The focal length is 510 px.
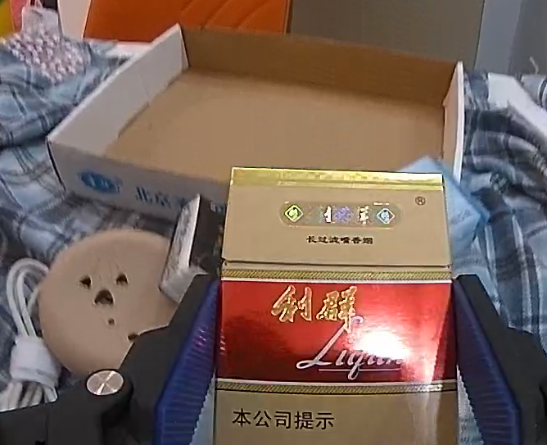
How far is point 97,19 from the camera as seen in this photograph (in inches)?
29.03

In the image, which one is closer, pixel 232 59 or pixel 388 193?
pixel 388 193

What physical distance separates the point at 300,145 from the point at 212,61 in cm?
13.3

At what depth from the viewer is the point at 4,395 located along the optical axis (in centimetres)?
18.3

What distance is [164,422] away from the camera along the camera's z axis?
7.7 cm

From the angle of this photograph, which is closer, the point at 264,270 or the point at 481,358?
the point at 481,358

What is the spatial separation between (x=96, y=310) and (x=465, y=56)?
105.6 cm

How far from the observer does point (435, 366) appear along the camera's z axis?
105 mm

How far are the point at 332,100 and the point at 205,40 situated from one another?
0.401ft

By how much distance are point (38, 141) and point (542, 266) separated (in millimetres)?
357

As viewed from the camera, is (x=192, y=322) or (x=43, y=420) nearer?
(x=43, y=420)

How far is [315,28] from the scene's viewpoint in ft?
3.505

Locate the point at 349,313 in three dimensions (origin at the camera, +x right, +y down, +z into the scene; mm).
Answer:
(17, 21, 111)

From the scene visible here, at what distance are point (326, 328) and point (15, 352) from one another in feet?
0.505

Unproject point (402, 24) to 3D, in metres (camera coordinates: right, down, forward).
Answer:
(0.280, -0.432, 1.019)

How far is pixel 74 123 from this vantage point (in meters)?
0.305

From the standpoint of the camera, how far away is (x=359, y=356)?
0.108 meters

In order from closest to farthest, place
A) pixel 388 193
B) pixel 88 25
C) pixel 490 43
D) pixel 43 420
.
pixel 43 420
pixel 388 193
pixel 88 25
pixel 490 43

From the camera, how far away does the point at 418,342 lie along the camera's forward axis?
107 mm

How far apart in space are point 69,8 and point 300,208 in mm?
1943

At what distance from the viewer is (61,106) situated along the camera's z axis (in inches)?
14.58

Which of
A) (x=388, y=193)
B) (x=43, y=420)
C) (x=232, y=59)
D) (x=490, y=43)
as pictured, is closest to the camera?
(x=43, y=420)

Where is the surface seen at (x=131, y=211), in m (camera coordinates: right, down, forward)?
(-0.086, -0.005, 0.297)
